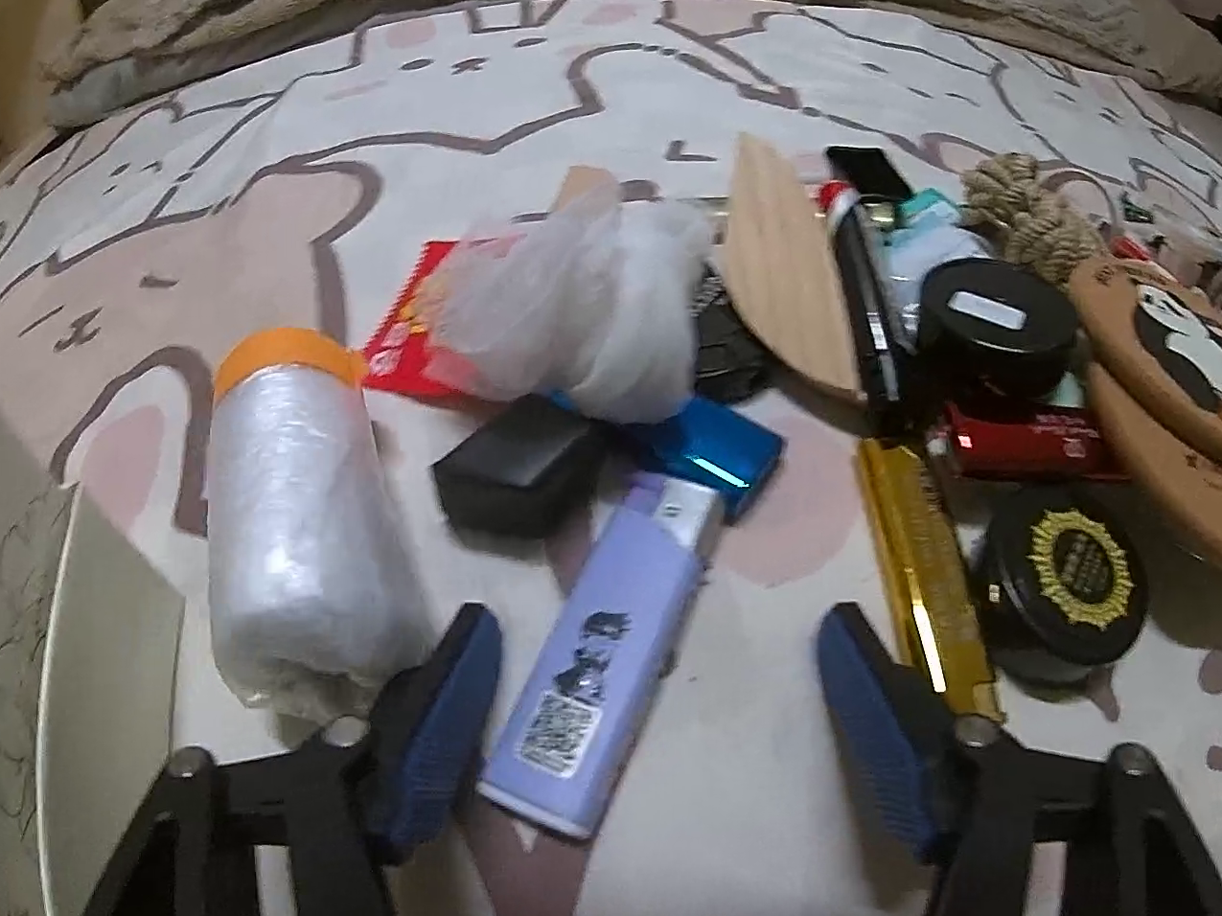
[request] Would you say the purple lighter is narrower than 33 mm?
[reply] yes
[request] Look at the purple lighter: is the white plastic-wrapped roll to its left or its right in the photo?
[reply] left
